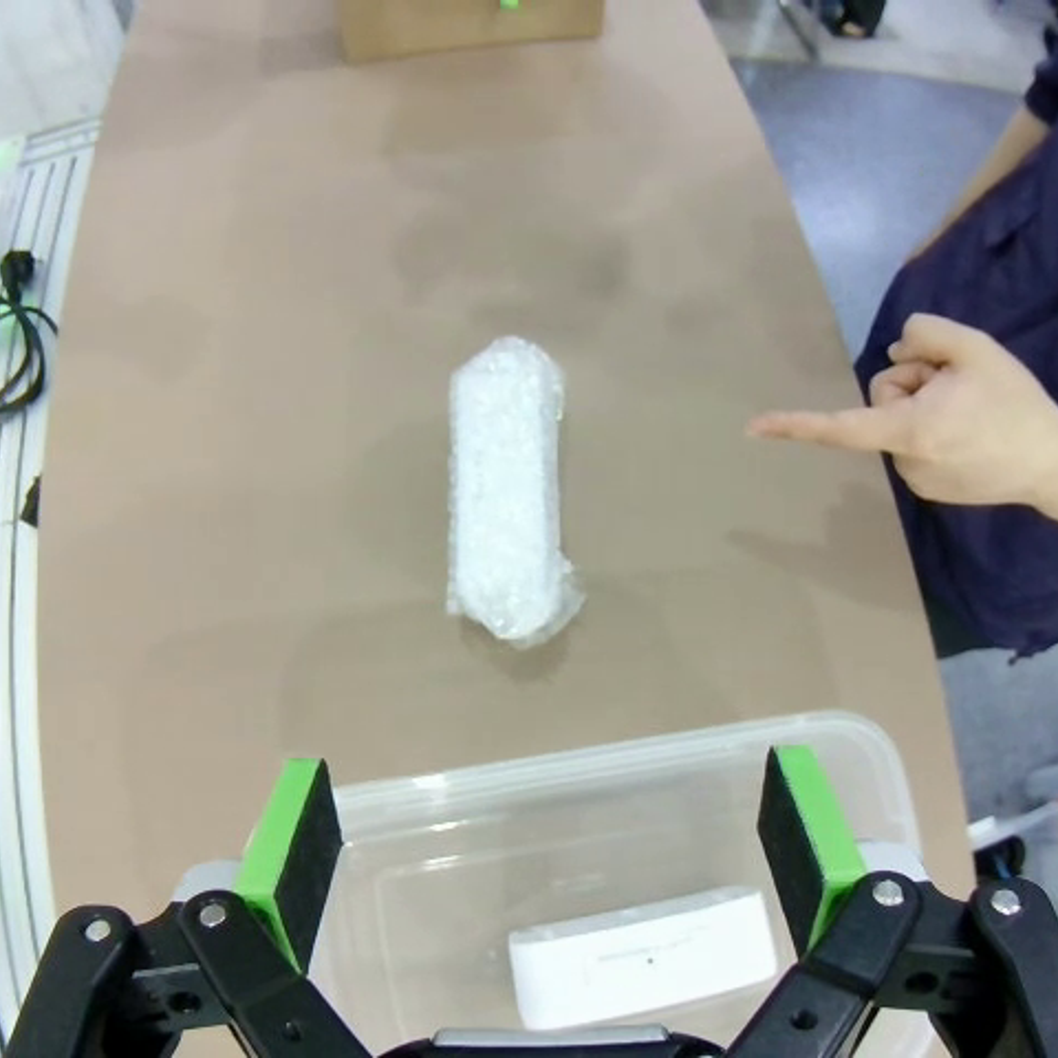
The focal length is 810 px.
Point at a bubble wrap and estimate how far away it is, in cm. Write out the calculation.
Location: (508, 571)
Edges: (450, 492), (558, 492)
Apparent span = 558 - 450 = 108 px
Physical span ≈ 5.9 cm
Depth = focal length · physical span / apparent span = 810 · 5.9 / 108 = 44.2 cm
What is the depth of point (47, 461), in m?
0.508
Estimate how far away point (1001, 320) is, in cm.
49.8
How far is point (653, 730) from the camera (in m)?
0.472
